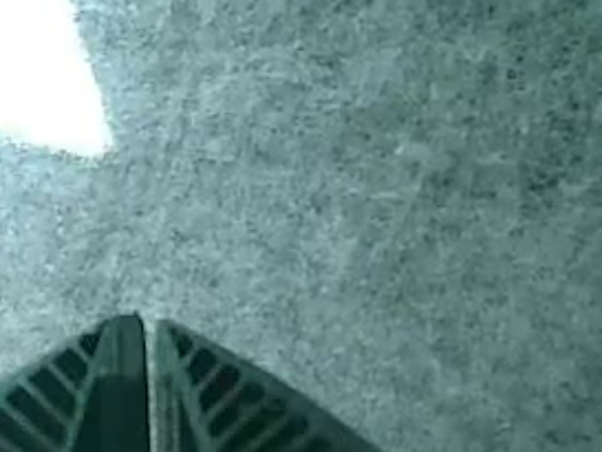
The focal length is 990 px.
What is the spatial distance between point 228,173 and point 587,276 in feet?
0.278

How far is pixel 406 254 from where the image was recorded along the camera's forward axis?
0.752 feet

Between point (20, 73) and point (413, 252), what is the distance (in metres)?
0.097

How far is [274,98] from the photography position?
0.217 meters

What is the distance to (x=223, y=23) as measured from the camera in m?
0.212

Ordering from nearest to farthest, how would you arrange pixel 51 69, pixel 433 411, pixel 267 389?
1. pixel 267 389
2. pixel 51 69
3. pixel 433 411

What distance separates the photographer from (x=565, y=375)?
0.790 ft

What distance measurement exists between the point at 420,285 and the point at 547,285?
29 mm

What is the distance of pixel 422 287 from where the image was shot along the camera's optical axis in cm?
23.2

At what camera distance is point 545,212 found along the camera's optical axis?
9.02 inches

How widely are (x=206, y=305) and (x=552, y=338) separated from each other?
0.263 ft

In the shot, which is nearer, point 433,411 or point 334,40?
point 334,40

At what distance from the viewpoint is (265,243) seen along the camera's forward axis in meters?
0.226

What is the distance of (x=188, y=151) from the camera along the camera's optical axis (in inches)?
8.65

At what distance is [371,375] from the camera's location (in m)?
0.236

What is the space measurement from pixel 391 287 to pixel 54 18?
9.7 cm

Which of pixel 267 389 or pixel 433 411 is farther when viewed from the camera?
pixel 433 411

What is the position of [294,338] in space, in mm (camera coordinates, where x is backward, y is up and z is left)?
(-232, -26, 2)

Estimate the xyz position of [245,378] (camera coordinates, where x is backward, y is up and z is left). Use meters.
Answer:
(-0.119, -0.018, 0.007)

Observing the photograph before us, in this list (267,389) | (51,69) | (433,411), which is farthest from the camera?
(433,411)

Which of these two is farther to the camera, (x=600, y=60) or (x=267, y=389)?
(x=600, y=60)

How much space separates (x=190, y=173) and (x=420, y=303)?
6.1cm

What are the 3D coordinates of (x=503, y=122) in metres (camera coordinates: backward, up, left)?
(-0.222, 0.023, -0.044)
